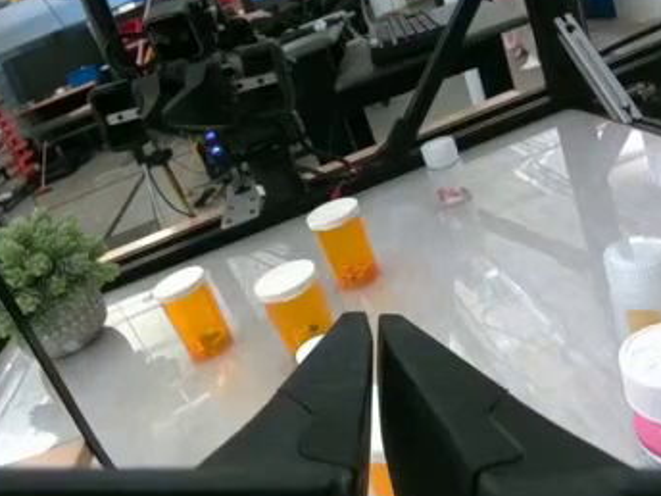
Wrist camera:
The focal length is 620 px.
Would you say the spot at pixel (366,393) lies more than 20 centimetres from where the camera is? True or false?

false

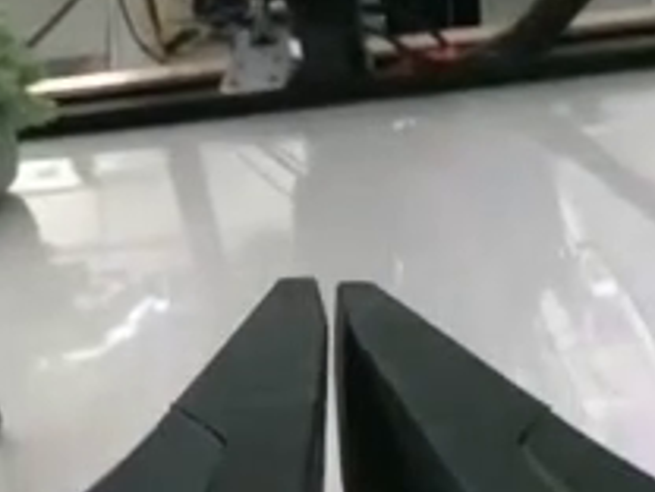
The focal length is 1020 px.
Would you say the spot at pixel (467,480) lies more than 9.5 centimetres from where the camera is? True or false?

false

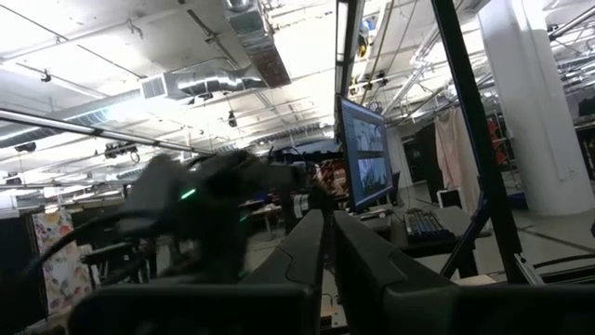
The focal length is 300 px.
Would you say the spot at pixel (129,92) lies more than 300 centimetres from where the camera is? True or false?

true

